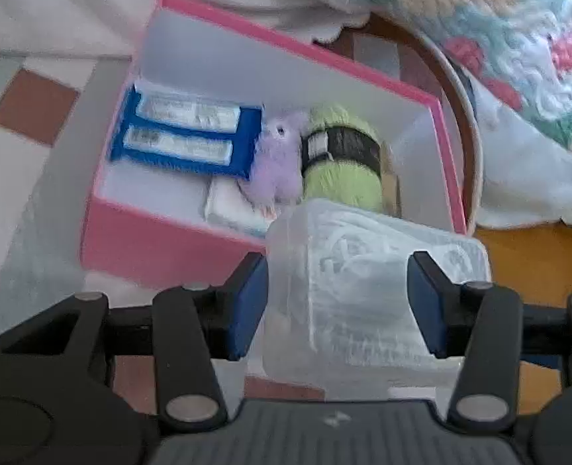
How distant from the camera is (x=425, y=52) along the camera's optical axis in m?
0.46

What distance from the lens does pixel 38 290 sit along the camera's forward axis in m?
0.33

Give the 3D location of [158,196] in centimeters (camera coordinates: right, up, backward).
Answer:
(-10.6, 2.8, -40.0)

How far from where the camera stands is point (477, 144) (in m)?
0.49

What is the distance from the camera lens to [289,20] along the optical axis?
1.602 ft

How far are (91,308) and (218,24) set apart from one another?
0.35 meters

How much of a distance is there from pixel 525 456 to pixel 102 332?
0.07 m

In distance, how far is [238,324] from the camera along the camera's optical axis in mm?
108

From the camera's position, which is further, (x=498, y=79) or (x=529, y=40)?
(x=498, y=79)

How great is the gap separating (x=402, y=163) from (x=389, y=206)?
57 millimetres

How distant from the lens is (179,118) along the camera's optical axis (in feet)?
1.34

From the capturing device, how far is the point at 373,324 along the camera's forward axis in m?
0.15

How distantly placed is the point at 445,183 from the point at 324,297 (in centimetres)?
30.5

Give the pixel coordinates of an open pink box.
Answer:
[170,232]

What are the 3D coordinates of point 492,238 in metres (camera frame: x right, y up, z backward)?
(0.255, -0.013, -0.579)

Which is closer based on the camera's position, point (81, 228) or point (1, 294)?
point (1, 294)

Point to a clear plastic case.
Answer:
(368, 291)

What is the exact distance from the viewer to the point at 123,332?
0.318ft

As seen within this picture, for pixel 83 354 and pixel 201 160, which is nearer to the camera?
pixel 83 354
